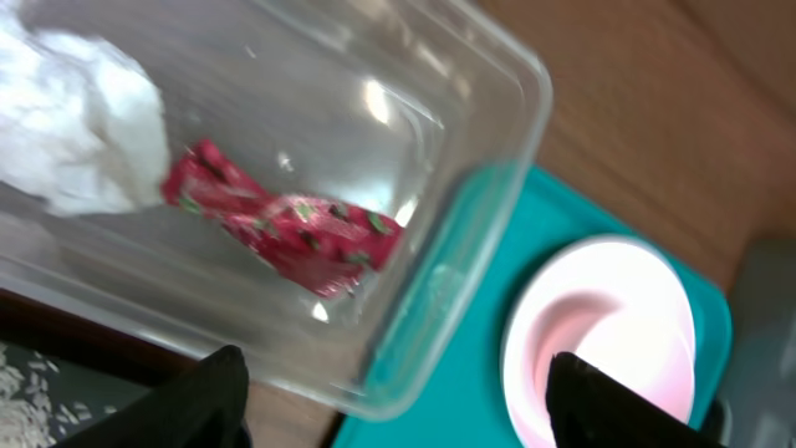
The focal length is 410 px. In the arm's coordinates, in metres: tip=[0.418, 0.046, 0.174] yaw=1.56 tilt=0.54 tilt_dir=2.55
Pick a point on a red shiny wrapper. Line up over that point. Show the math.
Red shiny wrapper: at (285, 224)
Going straight down, the gripper lands at: (318, 279)
Offset right in the picture: about -0.018 m
Offset up in the picture: about 0.031 m
Picture right, in the arm's axes = (cos(yaw), sin(yaw)) = (cos(1.56), sin(1.56)) = (0.011, 1.000)
Picture up, in the arm's axes = (-sin(yaw), cos(yaw)) = (-1.000, 0.011)
Move = offset right * picture right + offset up * picture up = -0.018 * (0.011, 1.000) + 0.031 * (-1.000, 0.011) = (-0.031, -0.018) m
Goal = tip + move = (0.418, 0.046) + (-0.031, -0.018) = (0.387, 0.028) m
Distance to move = sqrt((-0.031)^2 + (-0.018)^2) = 0.036 m
Lined up to begin with (within 0.02 m)? 0.036 >= 0.02, so no
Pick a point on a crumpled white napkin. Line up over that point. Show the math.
Crumpled white napkin: at (81, 125)
Going straight down, the gripper lands at: (318, 279)
Offset right in the picture: about -0.116 m
Offset up in the picture: about 0.079 m
Picture right, in the arm's axes = (cos(yaw), sin(yaw)) = (cos(1.56), sin(1.56)) = (0.011, 1.000)
Picture up, in the arm's axes = (-sin(yaw), cos(yaw)) = (-1.000, 0.011)
Move = offset right * picture right + offset up * picture up = -0.116 * (0.011, 1.000) + 0.079 * (-1.000, 0.011) = (-0.080, -0.115) m
Goal = tip + move = (0.418, 0.046) + (-0.080, -0.115) = (0.338, -0.069) m
Distance to move = sqrt((-0.080)^2 + (-0.115)^2) = 0.140 m
Lined up to begin with (within 0.02 m)? 0.140 >= 0.02, so no
